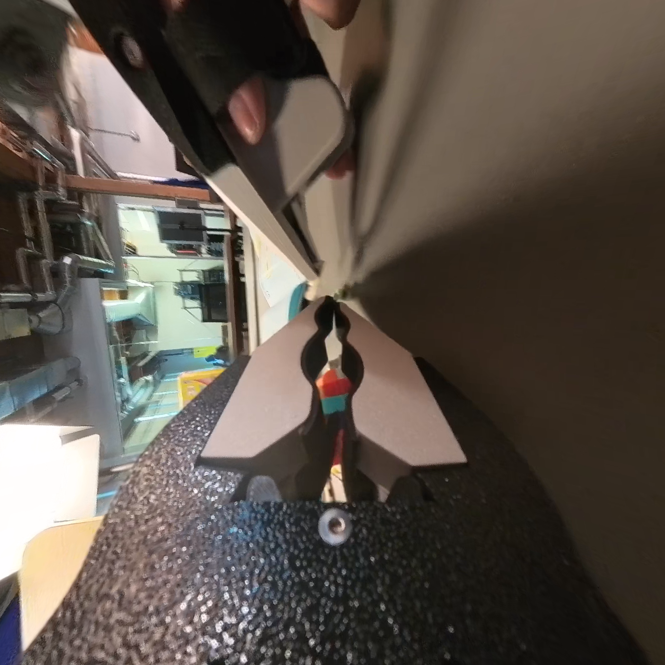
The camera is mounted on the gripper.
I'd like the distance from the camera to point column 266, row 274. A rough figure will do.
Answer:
around 34 centimeters
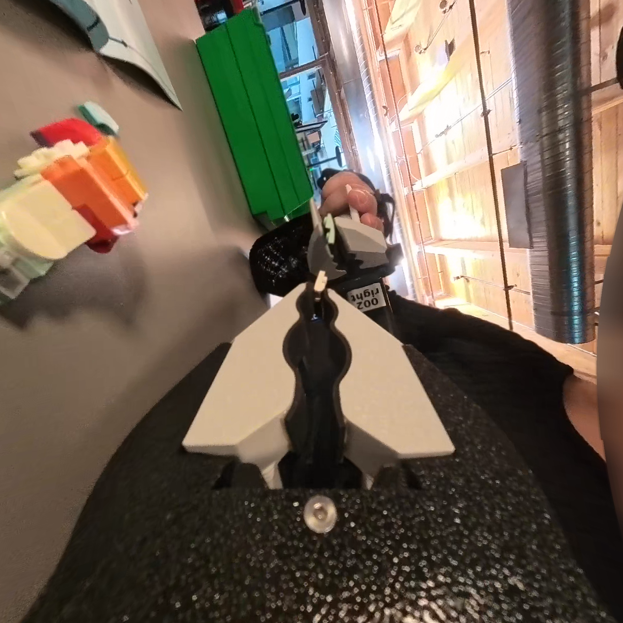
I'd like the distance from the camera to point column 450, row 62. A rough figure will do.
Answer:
around 353 centimeters
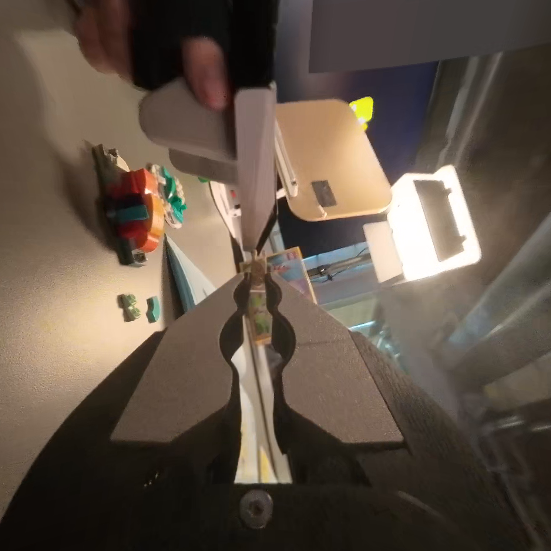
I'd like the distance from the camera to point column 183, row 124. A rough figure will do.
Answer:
around 13 centimeters
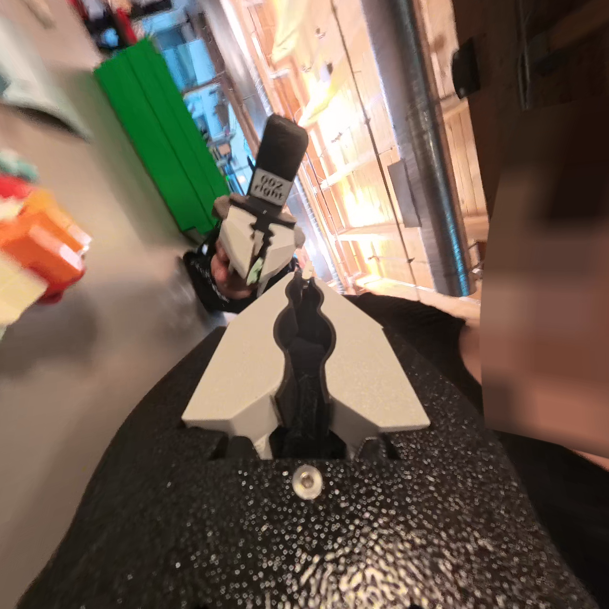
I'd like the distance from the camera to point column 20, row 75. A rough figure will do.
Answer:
around 15 centimeters
